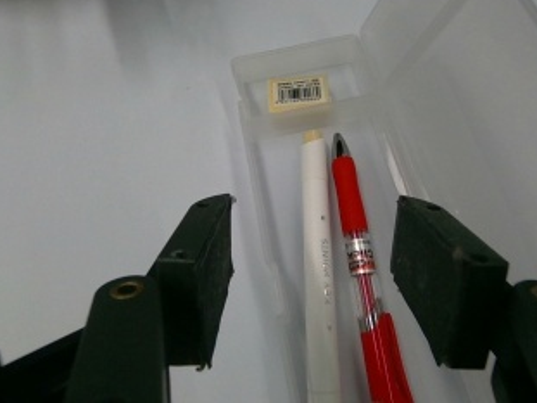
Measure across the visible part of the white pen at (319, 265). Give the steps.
Actual size ≈ 1.2 cm
Opposite edges: (304, 267), (332, 265)
Apparent size = √((332 - 304)² + (267 - 265)²) = 28 px
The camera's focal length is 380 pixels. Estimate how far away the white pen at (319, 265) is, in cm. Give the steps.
Depth = focal length · actual size / apparent size = 380 · 1.2 / 28 = 16.3 cm
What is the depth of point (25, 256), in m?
0.189
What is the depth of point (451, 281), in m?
0.073
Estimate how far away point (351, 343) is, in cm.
16.0
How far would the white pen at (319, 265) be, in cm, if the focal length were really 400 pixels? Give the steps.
Depth = focal length · actual size / apparent size = 400 · 1.2 / 28 = 17.1 cm
